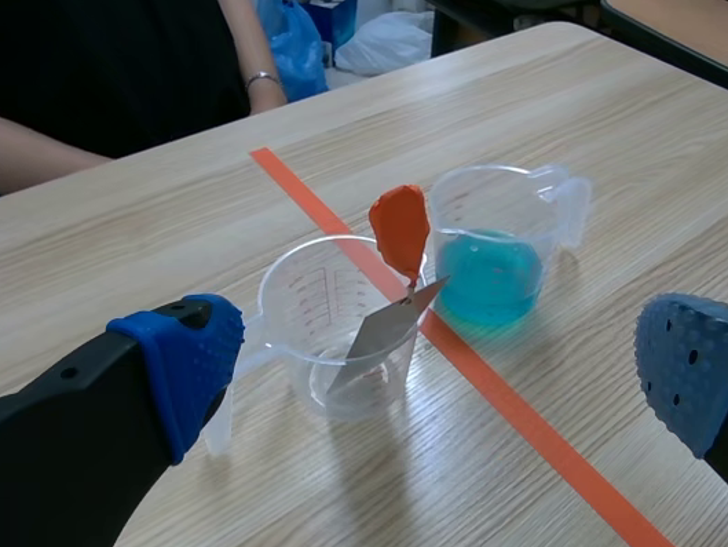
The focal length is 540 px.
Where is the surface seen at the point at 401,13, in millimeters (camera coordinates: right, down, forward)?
(169, -1164, 2446)

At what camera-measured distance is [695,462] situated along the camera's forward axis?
31.5 centimetres

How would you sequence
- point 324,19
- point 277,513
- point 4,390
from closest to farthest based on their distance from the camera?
point 277,513, point 4,390, point 324,19

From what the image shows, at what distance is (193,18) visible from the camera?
0.711m

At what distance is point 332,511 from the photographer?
0.302 m

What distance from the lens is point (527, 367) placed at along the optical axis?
36.7 cm

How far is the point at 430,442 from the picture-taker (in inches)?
12.99

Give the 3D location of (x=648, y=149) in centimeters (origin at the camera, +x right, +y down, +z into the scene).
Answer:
(30.3, -13.2, 56.0)

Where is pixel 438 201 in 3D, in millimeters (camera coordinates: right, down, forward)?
(53, -51, 383)

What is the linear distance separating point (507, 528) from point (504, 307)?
0.478 feet

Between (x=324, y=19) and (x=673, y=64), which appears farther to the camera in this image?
(x=324, y=19)

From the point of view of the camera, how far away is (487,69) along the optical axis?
0.688m

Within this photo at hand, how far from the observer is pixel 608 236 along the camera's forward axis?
461 mm

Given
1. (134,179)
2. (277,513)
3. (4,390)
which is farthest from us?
(134,179)

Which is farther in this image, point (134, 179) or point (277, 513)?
point (134, 179)

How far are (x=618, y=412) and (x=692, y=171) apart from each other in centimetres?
32.0

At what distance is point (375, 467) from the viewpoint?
319 mm

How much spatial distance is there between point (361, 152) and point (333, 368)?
0.324 meters

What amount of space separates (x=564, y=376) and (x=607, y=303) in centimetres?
8.3

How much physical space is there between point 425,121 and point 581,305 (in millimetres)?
286

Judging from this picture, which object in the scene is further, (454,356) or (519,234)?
(519,234)

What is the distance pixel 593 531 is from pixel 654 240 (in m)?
0.273

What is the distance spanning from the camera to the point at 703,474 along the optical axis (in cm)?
30.9
